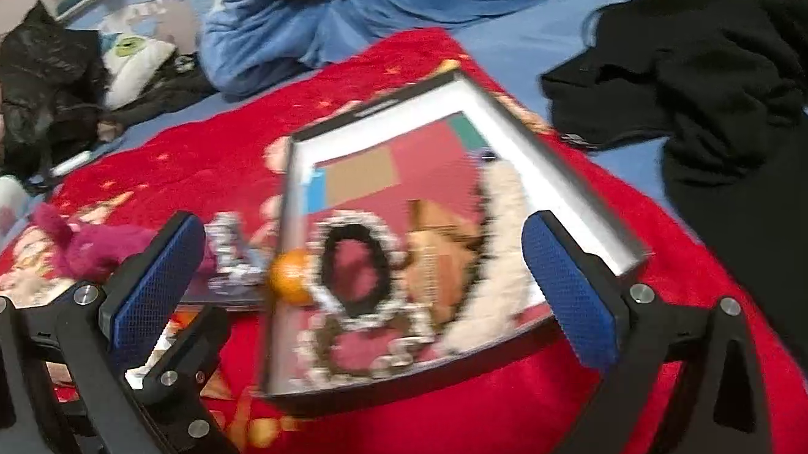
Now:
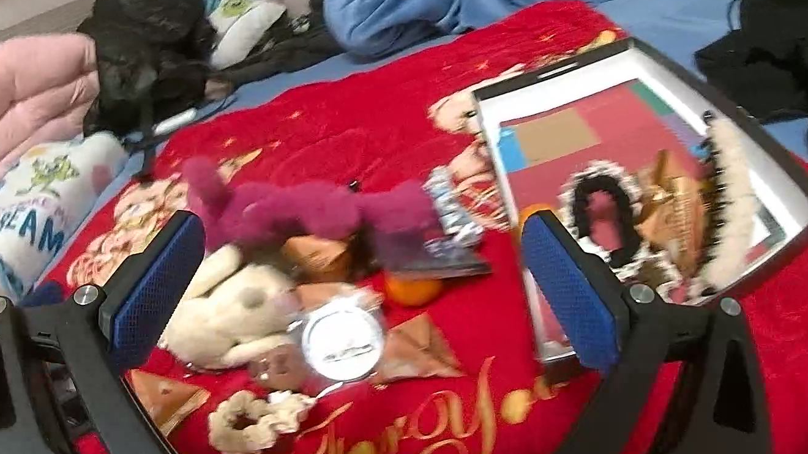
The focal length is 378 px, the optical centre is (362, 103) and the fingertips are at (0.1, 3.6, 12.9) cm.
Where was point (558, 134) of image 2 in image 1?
[363, 175]
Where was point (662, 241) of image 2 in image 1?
[418, 292]
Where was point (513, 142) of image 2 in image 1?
[321, 183]
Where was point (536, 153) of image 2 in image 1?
[337, 194]
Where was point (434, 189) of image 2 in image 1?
[210, 232]
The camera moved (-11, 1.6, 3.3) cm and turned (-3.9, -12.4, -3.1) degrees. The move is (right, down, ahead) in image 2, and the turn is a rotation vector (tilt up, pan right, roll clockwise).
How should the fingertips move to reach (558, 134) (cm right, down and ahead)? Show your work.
In image 1: (363, 175)
Lens distortion: too large to triangulate
Estimated depth: about 32.3 cm
Right of the camera: about 18.6 cm
Down from the camera: about 3.0 cm
Offset = (right, down, depth) - fingertips = (18.6, 3.0, 32.3) - (0.1, 3.6, 12.9) = (18.5, -0.6, 19.4) cm
Would closing now pinch that exact spot? no
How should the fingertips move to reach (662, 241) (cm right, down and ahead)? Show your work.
In image 1: (418, 292)
Lens distortion: too large to triangulate
Estimated depth: about 15.9 cm
Right of the camera: about 17.7 cm
Down from the camera: about 8.1 cm
Offset = (right, down, depth) - fingertips = (17.7, 8.1, 15.9) - (0.1, 3.6, 12.9) = (17.6, 4.5, 3.0) cm
Would closing now pinch that exact spot? no
